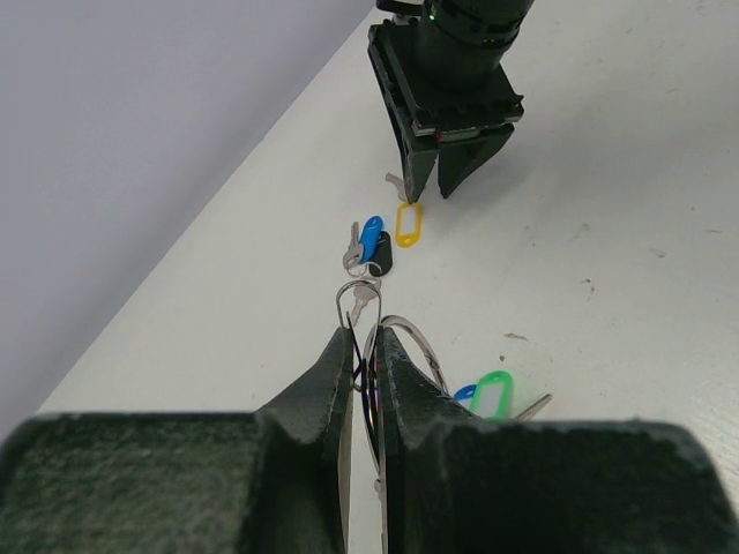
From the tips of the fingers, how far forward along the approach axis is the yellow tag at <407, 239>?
approximately 7.5 in

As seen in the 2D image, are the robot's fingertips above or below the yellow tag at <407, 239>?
below

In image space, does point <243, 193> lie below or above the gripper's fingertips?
above

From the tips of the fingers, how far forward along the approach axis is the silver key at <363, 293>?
approximately 6.0 in

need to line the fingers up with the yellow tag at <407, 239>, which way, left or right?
right

